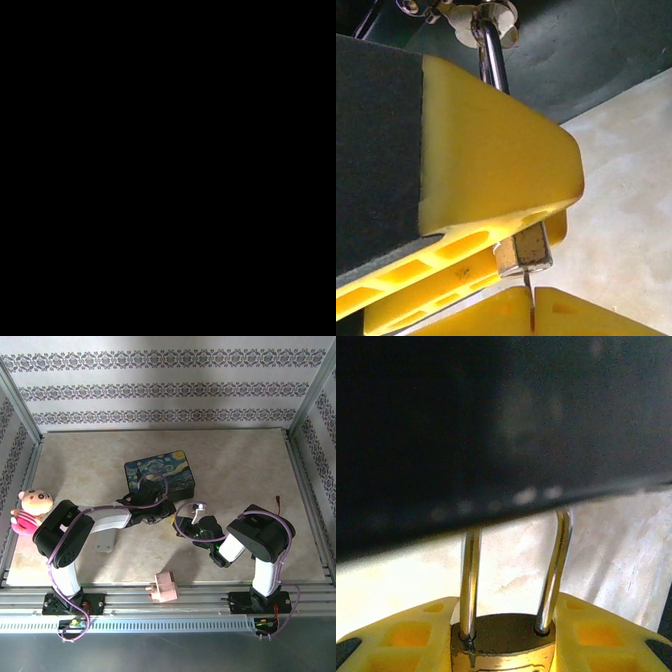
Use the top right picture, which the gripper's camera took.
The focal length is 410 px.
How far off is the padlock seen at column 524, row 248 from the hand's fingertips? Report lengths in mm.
17 millimeters
